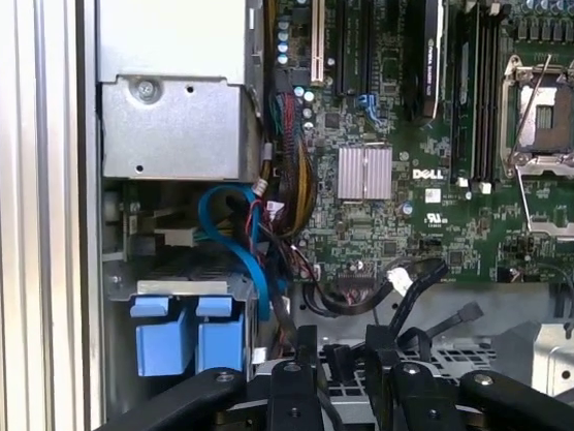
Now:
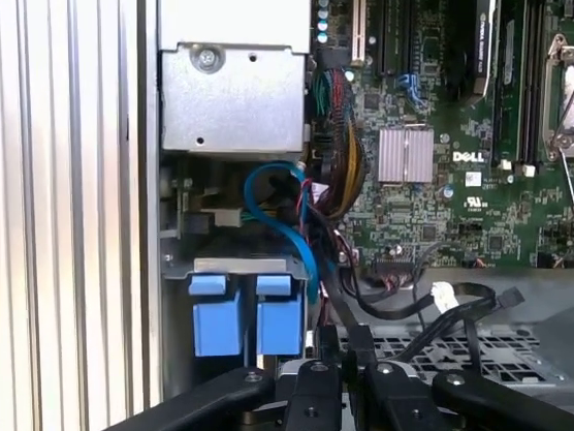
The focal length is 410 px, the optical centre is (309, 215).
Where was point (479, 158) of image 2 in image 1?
[438, 175]
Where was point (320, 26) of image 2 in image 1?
[280, 48]
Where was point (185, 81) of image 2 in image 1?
[124, 111]
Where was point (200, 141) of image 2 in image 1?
[140, 168]
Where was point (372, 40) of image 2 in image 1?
[330, 62]
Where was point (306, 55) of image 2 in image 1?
[241, 86]
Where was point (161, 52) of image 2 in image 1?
[101, 83]
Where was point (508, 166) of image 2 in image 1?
[465, 184]
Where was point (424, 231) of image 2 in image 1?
[385, 246]
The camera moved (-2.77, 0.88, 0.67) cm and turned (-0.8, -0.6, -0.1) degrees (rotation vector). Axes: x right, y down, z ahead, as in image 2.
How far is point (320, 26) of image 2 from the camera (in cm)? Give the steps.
In image 1: (280, 48)
Lens distortion: small
With the camera's turn undone = (280, 48) rotated by (0.8, 0.6, 0.1) degrees = (284, 41)
Parallax in x = 284 - 320 = -36 px
Pixels from centre = 284 - 309 = -25 px
Depth = (focal length × move right - pixels from centre × move ahead) / parallax = (410 × (-2.77) - (-25) × 0.67) / (-36) = (-1135.7 - (-16.75)) / (-36) = -1118.95 / (-36) = 31.1 cm
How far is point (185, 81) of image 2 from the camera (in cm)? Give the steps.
In image 1: (124, 111)
Lens distortion: small
With the camera's turn undone = (124, 111) rotated by (0.8, 0.6, 0.1) degrees = (129, 105)
Parallax in x = 129 - 185 = -56 px
Pixels from centre = 129 - 309 = -180 px
Depth = (focal length × move right - pixels from centre × move ahead) / parallax = (410 × (-2.77) - (-180) × 0.67) / (-56) = (-1135.7 - (-120.6)) / (-56) = -1015.1 / (-56) = 18.1 cm
